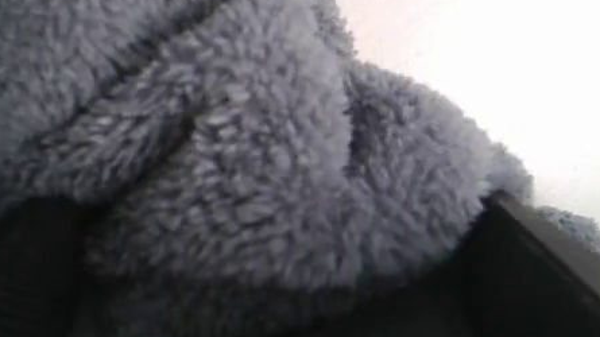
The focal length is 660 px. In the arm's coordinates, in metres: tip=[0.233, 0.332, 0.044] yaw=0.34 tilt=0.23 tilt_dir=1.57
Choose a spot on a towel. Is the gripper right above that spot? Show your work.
Towel: at (242, 154)
Where the gripper would land: (274, 272)
Error right in the picture ≈ -0.008 m
Error up in the picture ≈ 0.027 m
Picture right, in the arm's axes = (cos(yaw), sin(yaw)) = (cos(0.34), sin(0.34)) = (0.943, 0.333)
Picture up, in the arm's axes = (-sin(yaw), cos(yaw)) = (-0.333, 0.943)
Move = error right × picture right + error up × picture up = -0.008 × (0.943, 0.333) + 0.027 × (-0.333, 0.943) = (-0.017, 0.023) m
New position = tip + move = (0.233, 0.332) + (-0.017, 0.023) = (0.216, 0.355) m
Length of the move = √((-0.017)² + 0.023²) = 0.029 m
Lined up (within 0.02 m)? 0.029 ≥ 0.02, so no
